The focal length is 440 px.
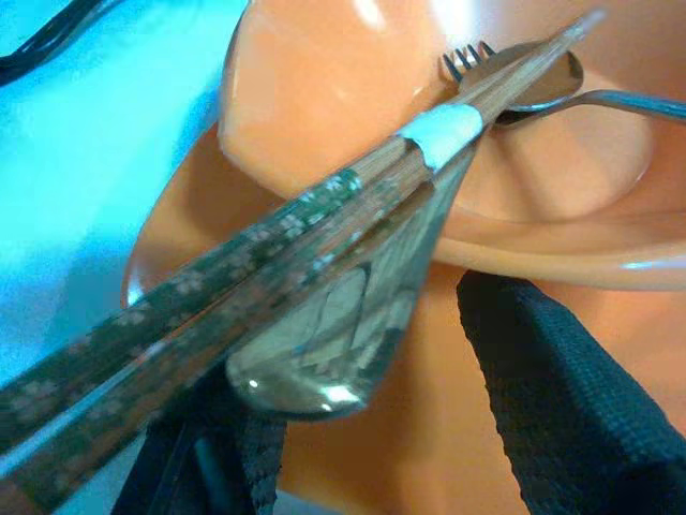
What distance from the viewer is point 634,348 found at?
0.366 ft

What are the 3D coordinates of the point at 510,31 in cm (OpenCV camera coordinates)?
(6.0, -8.3, 15.9)

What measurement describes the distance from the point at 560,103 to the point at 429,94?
0.151ft

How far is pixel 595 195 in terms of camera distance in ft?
0.444

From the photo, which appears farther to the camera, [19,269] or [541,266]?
[19,269]

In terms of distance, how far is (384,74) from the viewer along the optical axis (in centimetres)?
16.1

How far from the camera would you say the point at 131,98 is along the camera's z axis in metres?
0.223

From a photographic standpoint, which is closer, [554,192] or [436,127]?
[436,127]

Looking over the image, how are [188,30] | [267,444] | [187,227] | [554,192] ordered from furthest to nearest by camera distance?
[188,30]
[187,227]
[554,192]
[267,444]

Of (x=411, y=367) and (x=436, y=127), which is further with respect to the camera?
(x=411, y=367)

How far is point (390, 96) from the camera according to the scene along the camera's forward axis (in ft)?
0.524

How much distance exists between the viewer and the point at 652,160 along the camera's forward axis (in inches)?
5.48

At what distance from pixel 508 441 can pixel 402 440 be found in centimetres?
3.5

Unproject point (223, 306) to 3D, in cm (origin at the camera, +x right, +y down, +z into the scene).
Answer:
(-1.8, 0.7, 6.0)

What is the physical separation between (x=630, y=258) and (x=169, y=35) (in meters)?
0.267

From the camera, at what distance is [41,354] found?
0.147m

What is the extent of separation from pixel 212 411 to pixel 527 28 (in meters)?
0.166

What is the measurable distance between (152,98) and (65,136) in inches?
1.81

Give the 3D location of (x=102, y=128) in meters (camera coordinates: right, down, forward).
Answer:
(-0.123, -0.063, 0.212)

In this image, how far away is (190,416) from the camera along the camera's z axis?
0.200 ft

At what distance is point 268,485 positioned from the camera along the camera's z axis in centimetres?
7.2

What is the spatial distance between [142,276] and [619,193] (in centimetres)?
15.9

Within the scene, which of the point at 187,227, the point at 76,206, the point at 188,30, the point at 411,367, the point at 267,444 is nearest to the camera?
the point at 267,444
